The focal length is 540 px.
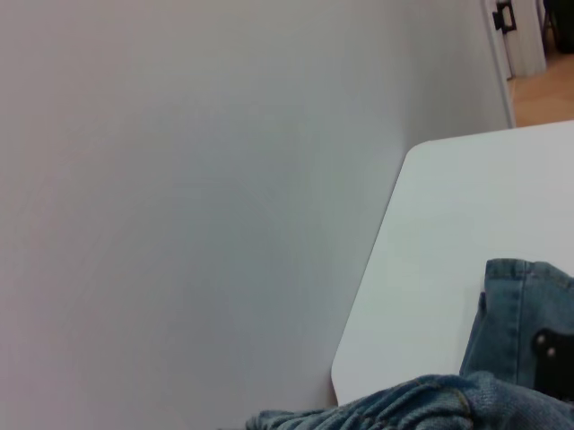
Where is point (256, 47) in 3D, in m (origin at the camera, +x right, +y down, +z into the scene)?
(-0.020, -0.145, 0.465)

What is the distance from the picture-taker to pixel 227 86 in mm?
429

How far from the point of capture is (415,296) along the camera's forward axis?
563mm

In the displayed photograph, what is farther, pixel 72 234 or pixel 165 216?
pixel 165 216

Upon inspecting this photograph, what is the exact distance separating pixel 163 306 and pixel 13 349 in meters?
0.103

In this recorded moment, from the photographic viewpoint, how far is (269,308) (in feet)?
1.520

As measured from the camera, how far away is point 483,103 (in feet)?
3.838

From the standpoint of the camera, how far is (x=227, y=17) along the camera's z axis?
432 mm

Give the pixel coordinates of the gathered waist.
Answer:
(421, 404)

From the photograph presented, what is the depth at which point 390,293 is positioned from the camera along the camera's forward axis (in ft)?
1.904

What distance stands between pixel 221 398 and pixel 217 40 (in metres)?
0.270

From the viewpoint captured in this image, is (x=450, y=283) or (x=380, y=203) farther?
(x=380, y=203)

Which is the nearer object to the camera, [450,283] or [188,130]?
[188,130]

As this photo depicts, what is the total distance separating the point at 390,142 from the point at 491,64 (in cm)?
66.8

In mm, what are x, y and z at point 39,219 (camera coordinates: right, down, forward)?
(-127, 1, 291)

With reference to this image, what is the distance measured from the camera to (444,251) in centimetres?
59.3

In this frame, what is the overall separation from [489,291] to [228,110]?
0.284m

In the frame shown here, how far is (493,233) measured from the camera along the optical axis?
0.582 metres
